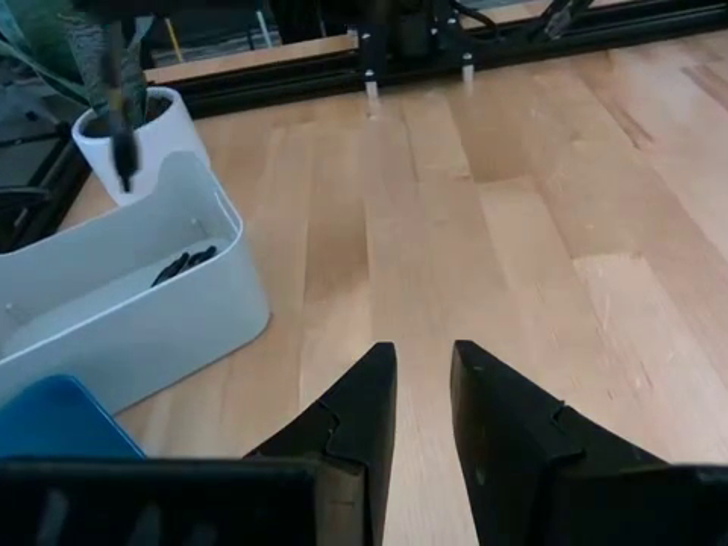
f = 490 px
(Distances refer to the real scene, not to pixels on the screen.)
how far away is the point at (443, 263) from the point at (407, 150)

I'd say 15.2 cm.

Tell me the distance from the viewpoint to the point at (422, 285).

Depth: 33.9 cm.

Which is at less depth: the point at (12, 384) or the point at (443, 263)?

The point at (12, 384) is closer to the camera.

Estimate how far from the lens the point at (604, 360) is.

The camera is 27.7 cm from the point at (604, 360).

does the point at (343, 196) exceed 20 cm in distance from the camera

Yes.

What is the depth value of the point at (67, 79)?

It's about 37.9 cm away.

